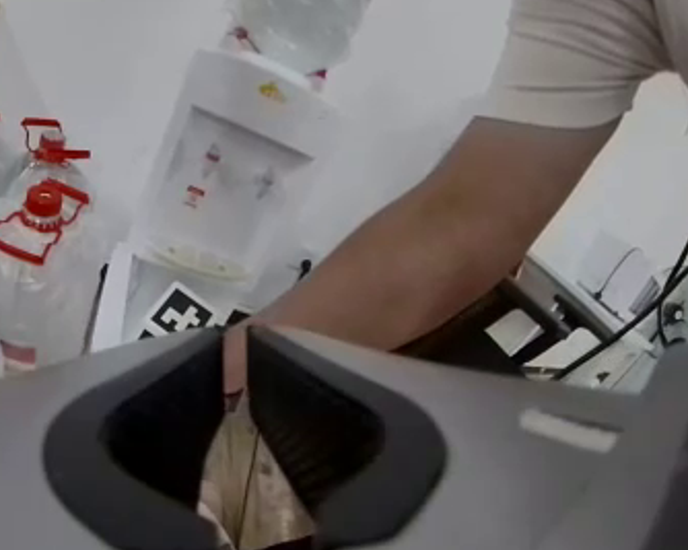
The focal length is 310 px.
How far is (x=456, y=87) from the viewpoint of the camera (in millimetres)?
868

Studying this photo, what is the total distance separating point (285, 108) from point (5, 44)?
2.553 feet

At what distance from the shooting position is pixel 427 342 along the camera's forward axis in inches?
33.43

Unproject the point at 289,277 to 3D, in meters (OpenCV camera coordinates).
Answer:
(-0.182, 0.010, 1.074)

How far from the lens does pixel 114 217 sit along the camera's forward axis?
0.70 m

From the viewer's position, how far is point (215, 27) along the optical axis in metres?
0.52

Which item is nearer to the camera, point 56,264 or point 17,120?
point 56,264

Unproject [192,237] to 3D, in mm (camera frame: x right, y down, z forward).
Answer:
(-305, -66, 584)

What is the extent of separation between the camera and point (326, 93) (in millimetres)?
746

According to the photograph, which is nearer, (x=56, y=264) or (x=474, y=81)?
(x=56, y=264)

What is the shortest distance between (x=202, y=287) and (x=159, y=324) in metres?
0.39

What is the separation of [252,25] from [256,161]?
26.0 cm

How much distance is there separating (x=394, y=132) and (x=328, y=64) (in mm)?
384

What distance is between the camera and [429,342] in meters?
0.85

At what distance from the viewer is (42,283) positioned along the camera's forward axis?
338 millimetres

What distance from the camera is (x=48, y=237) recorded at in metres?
0.34

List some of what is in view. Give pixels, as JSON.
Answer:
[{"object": "white water dispenser", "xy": [235, 163]}]
